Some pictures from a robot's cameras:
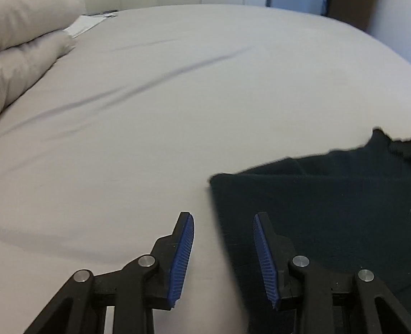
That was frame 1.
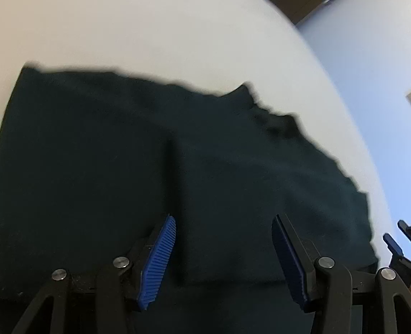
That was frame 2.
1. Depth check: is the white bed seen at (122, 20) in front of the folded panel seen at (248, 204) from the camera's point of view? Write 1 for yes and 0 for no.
0
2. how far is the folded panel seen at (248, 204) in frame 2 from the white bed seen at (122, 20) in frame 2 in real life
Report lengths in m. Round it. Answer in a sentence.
It comes to 0.24 m.
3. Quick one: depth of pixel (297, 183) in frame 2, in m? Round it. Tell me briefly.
Looks like 0.22 m.
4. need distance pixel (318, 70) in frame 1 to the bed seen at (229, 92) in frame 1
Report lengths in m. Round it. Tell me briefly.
roughly 0.22 m
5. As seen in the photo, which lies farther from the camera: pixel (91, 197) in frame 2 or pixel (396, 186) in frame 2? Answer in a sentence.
Pixel (396, 186) in frame 2 is further away.
